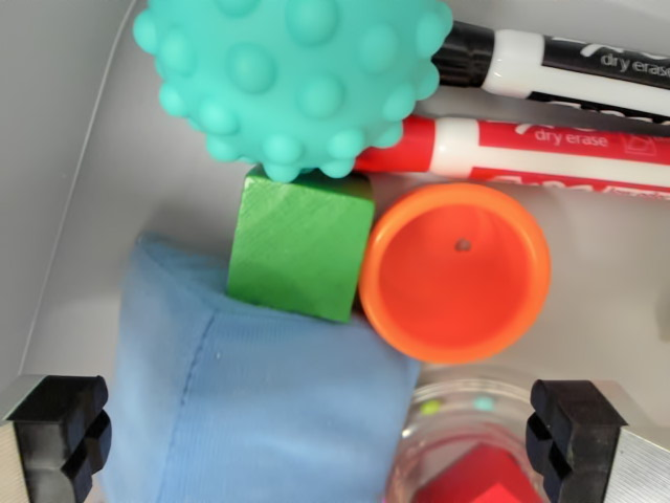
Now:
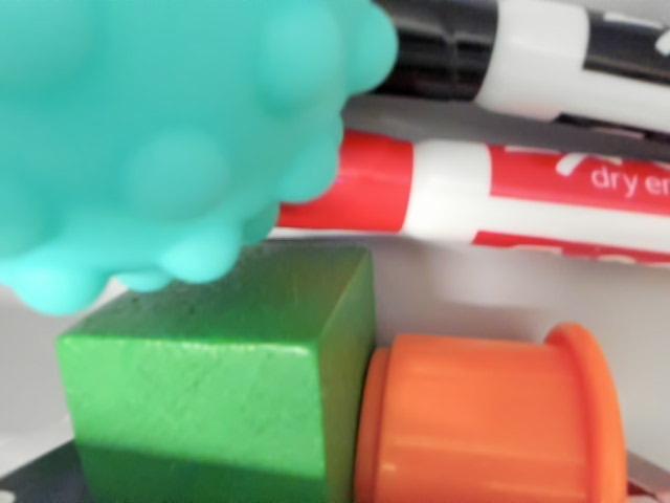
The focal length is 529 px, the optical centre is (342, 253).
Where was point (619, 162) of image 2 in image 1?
[552, 127]
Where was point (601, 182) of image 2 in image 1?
[540, 137]
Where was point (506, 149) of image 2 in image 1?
[487, 121]
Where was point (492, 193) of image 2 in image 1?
[480, 144]
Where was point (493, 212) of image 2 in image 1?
[480, 155]
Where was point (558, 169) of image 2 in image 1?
[516, 131]
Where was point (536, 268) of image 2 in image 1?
[510, 196]
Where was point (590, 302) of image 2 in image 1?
[544, 216]
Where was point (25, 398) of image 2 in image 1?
hidden
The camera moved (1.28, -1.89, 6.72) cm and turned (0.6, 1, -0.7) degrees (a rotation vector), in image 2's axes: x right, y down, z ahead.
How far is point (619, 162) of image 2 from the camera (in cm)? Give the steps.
Same point in image 1: (552, 127)
Lens distortion: small
Without the rotation = (552, 127) rotated by (-0.6, -1, 0.7) degrees = (542, 136)
Shift in x = 542 - 619 = -77 px
Pixels from centre = 542 - 342 = 200 px
Depth = (focal length × move right - pixels from centre × move ahead) / shift = (529 × 1.28 - 200 × 6.72) / (-77) = (677.12 - 1344) / (-77) = -666.88 / (-77) = 8.7 cm
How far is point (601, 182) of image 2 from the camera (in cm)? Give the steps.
Same point in image 1: (540, 137)
Lens distortion: small
Without the rotation = (540, 137) rotated by (-0.6, -1, 0.7) degrees = (530, 146)
Shift in x = 530 - 601 = -71 px
Pixels from centre = 530 - 342 = 188 px
Depth = (focal length × move right - pixels from centre × move ahead) / shift = (529 × 1.28 - 188 × 6.72) / (-71) = (677.12 - 1263.36) / (-71) = -586.24 / (-71) = 8.3 cm
